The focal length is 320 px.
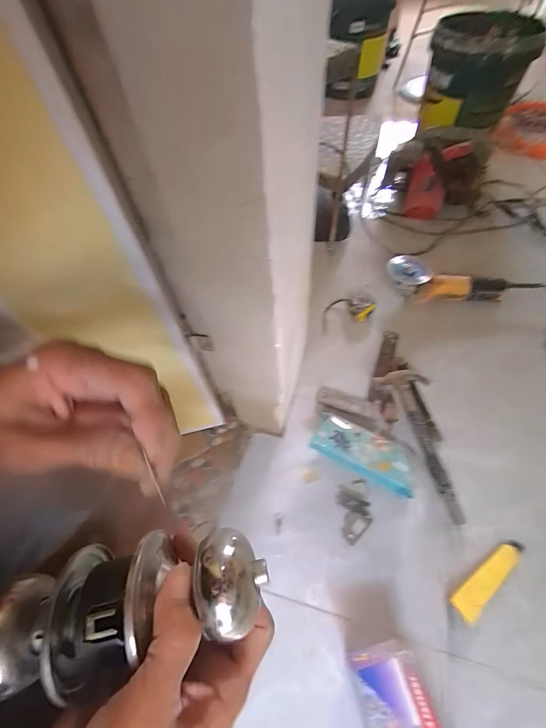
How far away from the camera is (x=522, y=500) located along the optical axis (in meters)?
0.552

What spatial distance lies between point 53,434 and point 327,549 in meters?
0.494

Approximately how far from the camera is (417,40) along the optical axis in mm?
1601

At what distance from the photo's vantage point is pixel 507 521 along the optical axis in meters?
0.534

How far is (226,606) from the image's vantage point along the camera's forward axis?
17.2cm

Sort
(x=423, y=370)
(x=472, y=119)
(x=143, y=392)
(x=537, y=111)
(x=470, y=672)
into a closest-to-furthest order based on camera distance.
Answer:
(x=143, y=392) < (x=470, y=672) < (x=423, y=370) < (x=472, y=119) < (x=537, y=111)

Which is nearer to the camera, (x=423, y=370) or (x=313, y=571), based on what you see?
(x=313, y=571)

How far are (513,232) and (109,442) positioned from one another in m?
1.196

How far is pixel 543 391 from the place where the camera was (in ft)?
2.169

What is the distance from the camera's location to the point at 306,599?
490 millimetres

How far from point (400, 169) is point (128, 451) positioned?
3.955 ft

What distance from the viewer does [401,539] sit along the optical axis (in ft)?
1.701

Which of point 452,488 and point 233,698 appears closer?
point 233,698

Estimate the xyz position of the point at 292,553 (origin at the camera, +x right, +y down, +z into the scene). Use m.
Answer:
(0.033, 0.310, 0.518)

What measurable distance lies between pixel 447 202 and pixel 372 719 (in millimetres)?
1182

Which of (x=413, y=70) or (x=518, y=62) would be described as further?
(x=413, y=70)

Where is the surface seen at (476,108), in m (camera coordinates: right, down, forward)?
(0.672, -0.846, 1.046)

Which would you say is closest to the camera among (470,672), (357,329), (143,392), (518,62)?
(143,392)

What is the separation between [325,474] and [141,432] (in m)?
0.494

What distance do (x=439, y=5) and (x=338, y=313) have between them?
2.213 metres

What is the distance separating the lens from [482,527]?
52.6cm

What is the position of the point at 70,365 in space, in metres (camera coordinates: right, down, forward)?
(-0.100, 0.001, 0.156)

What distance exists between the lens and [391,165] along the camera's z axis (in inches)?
41.02
